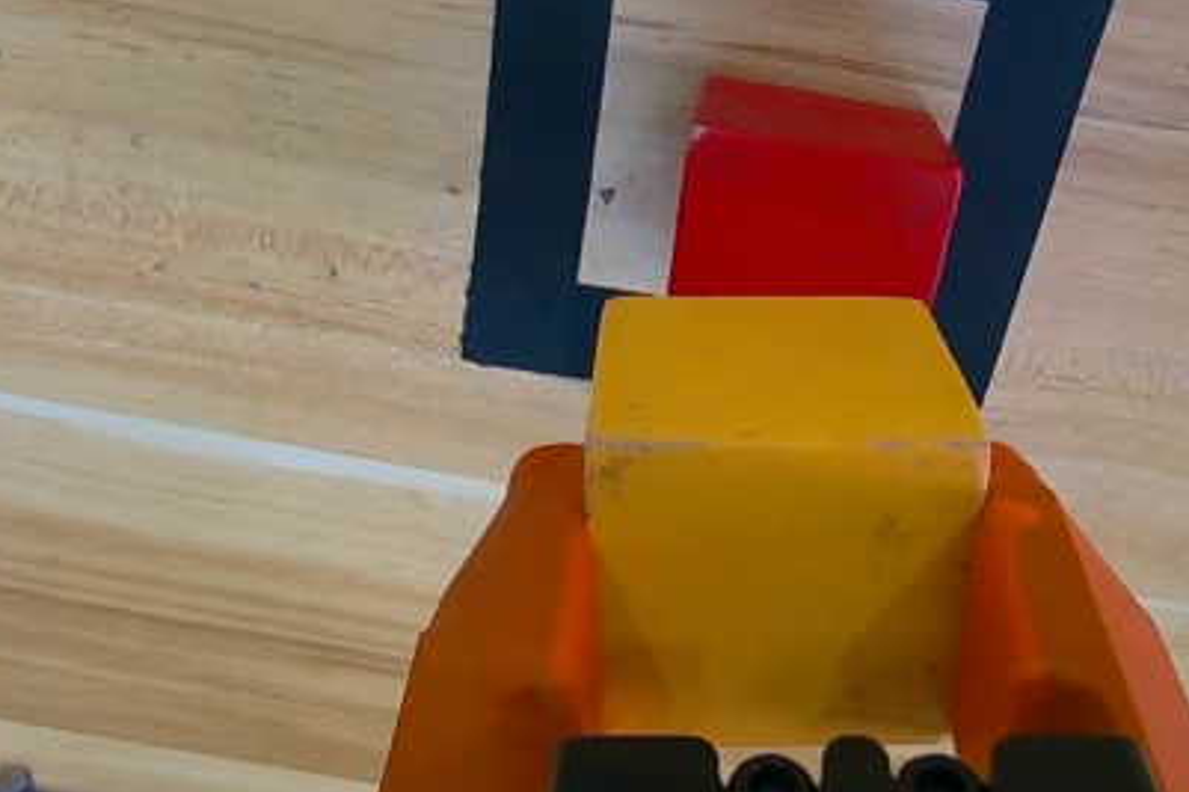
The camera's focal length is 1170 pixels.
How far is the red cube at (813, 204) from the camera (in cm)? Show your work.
Physical span ≈ 4.0 cm
Opposite edges: (680, 182), (952, 227)
Apparent span = sqrt((952 - 680)^2 + (227 - 182)^2) = 276 px
Distance = focal length * physical span / apparent span = 1170 * 4.0 / 276 = 17.0 cm
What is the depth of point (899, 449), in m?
0.122
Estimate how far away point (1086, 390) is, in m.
0.225
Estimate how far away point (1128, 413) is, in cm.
22.7
